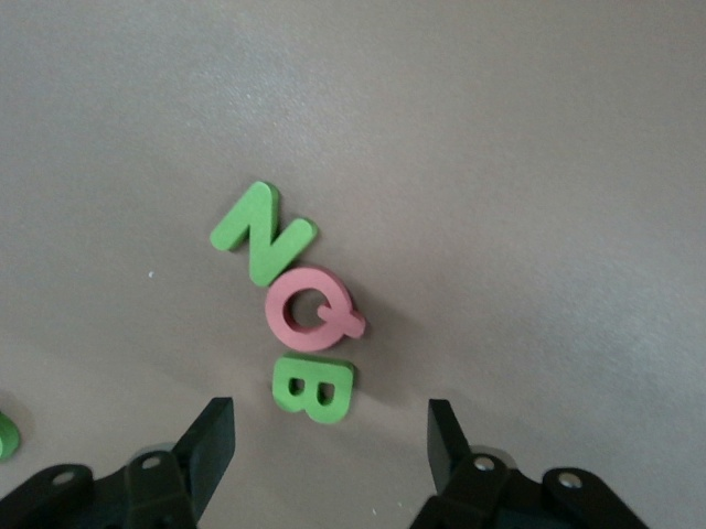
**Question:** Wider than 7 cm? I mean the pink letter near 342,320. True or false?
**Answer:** False.

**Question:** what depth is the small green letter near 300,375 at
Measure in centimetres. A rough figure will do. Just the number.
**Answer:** 17

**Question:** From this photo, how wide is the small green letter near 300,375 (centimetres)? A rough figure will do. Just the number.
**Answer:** 3

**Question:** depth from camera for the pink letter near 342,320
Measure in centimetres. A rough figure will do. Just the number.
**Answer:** 16

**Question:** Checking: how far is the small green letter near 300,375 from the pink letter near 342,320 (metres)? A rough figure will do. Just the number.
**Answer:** 0.03

